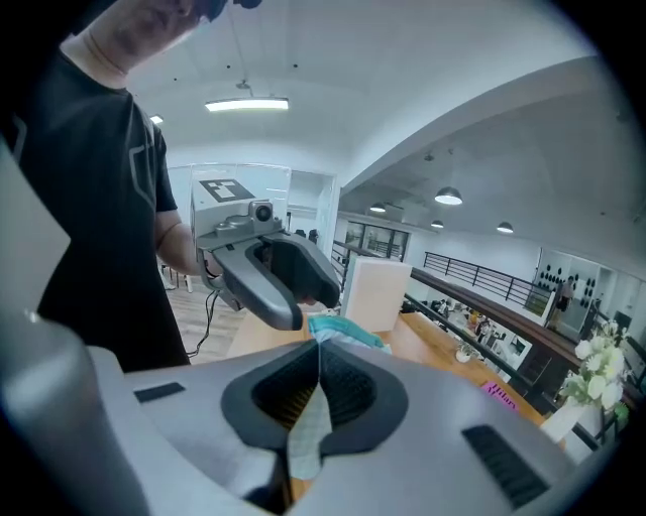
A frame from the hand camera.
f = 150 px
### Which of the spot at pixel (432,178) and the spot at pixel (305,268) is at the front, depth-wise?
the spot at pixel (305,268)

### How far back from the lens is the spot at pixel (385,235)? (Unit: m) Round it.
6.4m

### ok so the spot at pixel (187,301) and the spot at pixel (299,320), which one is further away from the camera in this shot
the spot at pixel (187,301)

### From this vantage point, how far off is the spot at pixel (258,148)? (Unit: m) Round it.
2.5m

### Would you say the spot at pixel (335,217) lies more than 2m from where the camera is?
yes

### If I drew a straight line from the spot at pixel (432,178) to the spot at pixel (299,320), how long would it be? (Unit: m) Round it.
5.1m

